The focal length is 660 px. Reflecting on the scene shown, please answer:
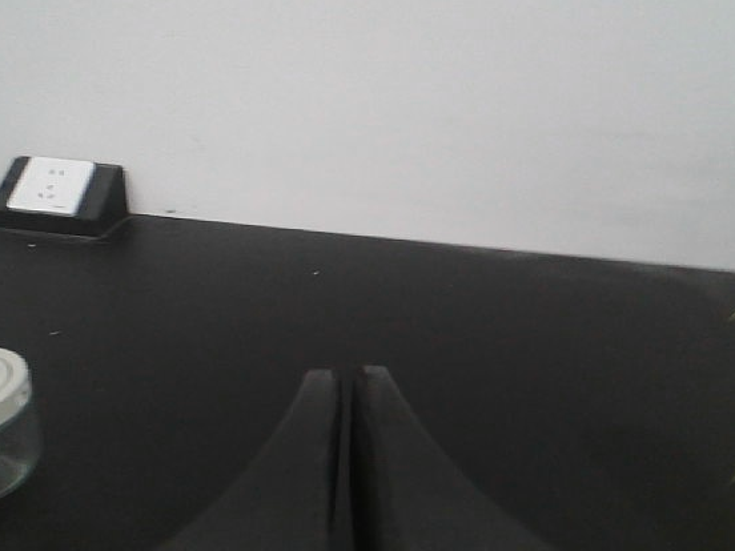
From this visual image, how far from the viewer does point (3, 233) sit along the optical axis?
0.802 m

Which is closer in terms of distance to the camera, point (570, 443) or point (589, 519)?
point (589, 519)

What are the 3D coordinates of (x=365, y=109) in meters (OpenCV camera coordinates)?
(-0.002, -0.204, 0.802)

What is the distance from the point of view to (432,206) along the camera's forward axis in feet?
2.800

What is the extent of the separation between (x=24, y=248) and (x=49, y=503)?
42.4 centimetres

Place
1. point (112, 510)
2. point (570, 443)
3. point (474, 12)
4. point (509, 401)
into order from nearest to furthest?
point (112, 510), point (570, 443), point (509, 401), point (474, 12)

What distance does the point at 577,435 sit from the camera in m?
0.544

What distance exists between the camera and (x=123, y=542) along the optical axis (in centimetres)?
41.6

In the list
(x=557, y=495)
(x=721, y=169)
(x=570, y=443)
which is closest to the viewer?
(x=557, y=495)

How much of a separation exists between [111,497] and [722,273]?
29.89 inches

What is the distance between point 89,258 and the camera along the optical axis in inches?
29.71

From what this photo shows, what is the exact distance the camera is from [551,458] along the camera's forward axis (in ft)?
1.696

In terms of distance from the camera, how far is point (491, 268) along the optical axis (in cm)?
81.2

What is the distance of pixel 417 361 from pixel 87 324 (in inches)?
12.60

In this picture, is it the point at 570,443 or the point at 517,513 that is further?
the point at 570,443

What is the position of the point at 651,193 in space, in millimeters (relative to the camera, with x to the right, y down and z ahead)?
(351, -102, 826)

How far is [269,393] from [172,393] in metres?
0.080

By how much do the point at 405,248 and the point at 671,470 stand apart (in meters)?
0.418

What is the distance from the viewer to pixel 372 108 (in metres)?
0.800

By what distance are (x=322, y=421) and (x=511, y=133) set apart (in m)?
0.752

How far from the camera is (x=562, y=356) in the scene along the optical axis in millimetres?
650

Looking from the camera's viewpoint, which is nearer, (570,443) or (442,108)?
(570,443)

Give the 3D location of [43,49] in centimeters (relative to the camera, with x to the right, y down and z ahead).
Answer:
(-40.2, -28.1, 80.1)
